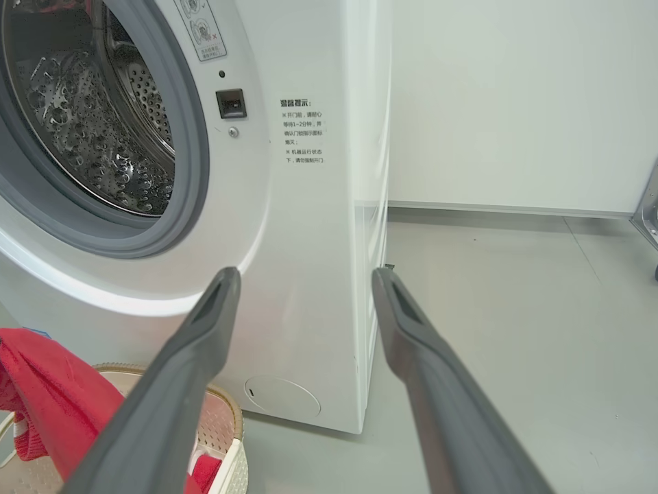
Operator: What depth would a depth sensor at the camera report for the steel drum located at (86, 124)? Roughly is fine.
Robot: approximately 60 centimetres
Operator: How far off is the steel drum located at (86, 124) from the surface at (514, 206)? Roughly is fine.
Robot: approximately 96 centimetres
Operator: how far away is the surface at (59, 440) from the camera in this shot
Roughly is fine.
Robot: approximately 22 centimetres
Operator: What distance separates the surface at (310, 211) from the surface at (330, 256)? Roughly is fine.
Robot: approximately 5 centimetres
Operator: From this vantage point, how far off is the surface at (643, 385)? Roughly is fine.
Robot: approximately 55 centimetres
Operator: So how far is the surface at (59, 440) from the surface at (51, 274)? Roughly is fine.
Robot: approximately 29 centimetres
